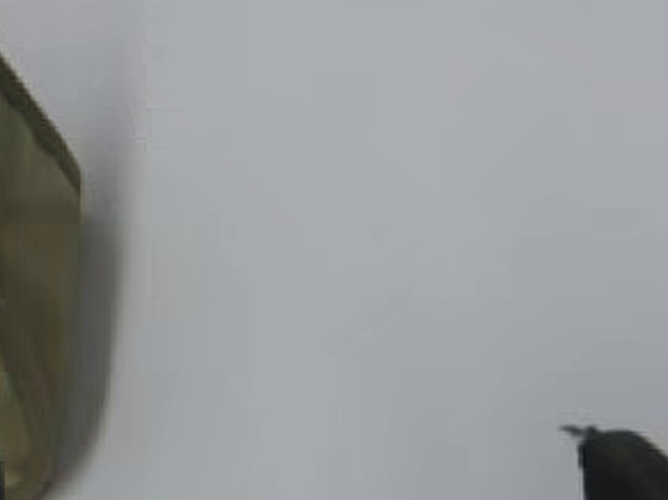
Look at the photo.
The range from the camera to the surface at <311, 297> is seventeen inches.
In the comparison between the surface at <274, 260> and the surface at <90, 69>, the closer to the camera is the surface at <274, 260>.
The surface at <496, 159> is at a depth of eighteen inches.
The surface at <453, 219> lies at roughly eighteen inches from the camera.
